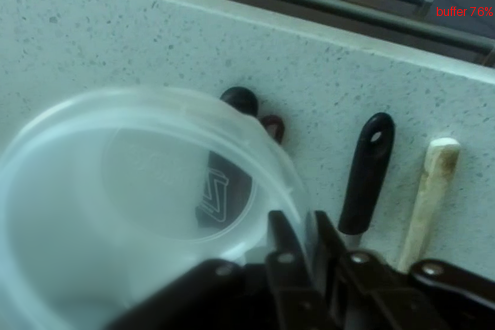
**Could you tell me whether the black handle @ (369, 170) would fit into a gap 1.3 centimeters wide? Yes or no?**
No

